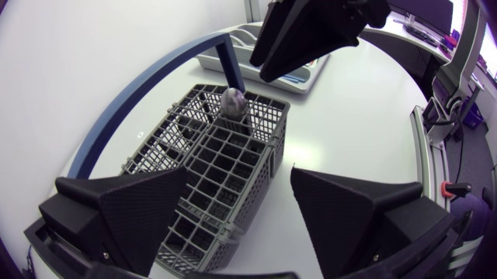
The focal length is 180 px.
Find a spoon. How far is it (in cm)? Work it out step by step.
Location: (234, 101)
Edges: (234, 87), (234, 117)
Span in the image = 117 - 87 = 30 px
Actual span ≈ 3.3 cm
Depth = focal length × actual span / span in the image = 180 × 3.3 / 30 = 19.8 cm
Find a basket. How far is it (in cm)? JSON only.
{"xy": [210, 171], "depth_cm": 17.0}
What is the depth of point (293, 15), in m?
0.098
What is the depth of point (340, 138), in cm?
29.6
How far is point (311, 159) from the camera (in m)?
0.281
